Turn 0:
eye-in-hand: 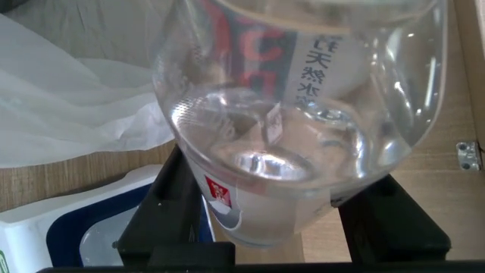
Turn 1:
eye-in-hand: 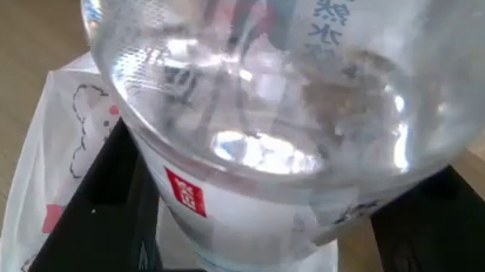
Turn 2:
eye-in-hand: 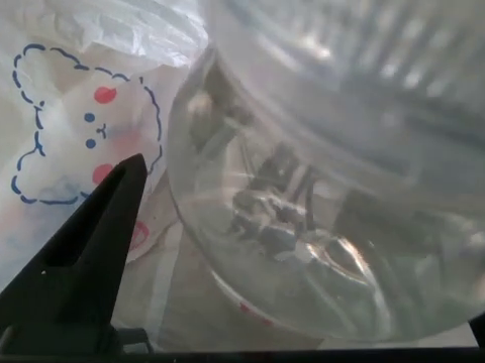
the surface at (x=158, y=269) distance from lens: 7.2 inches
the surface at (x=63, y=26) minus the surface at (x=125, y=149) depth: -1.1 inches
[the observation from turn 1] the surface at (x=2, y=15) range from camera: 15.7 inches
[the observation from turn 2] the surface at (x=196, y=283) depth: 7.1 inches
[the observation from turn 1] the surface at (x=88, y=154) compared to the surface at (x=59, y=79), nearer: the surface at (x=59, y=79)
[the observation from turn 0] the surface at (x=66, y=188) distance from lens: 6.7 inches
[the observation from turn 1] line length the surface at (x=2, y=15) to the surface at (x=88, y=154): 7.9 inches
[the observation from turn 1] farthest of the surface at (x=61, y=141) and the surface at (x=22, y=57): the surface at (x=22, y=57)
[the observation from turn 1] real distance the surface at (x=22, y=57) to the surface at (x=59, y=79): 5.5 inches
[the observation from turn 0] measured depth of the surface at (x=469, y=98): 11.3 inches
